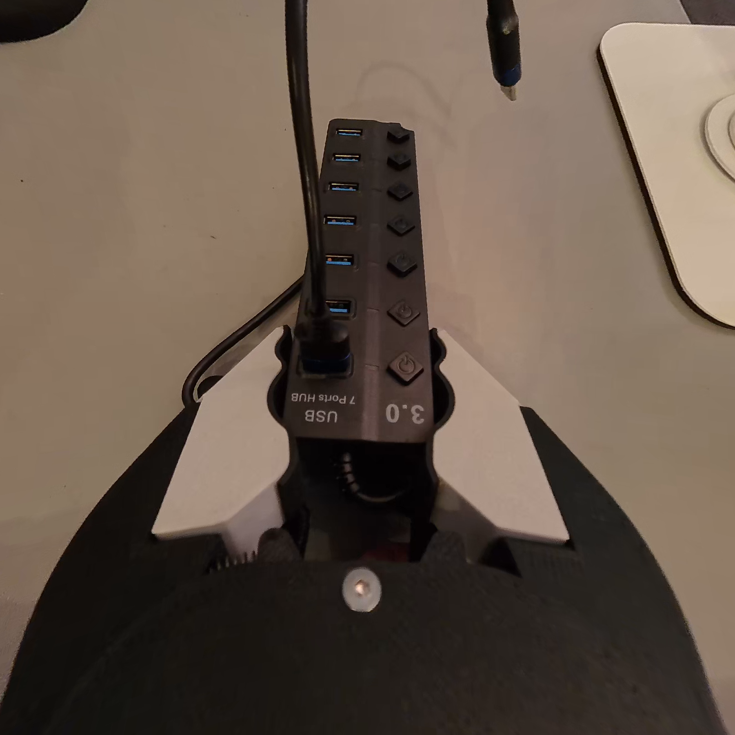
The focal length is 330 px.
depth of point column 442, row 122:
0.202m
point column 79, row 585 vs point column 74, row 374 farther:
point column 74, row 374
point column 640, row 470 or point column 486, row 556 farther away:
point column 640, row 470
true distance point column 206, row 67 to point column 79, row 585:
0.278m
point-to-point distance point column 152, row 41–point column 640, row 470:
0.370m
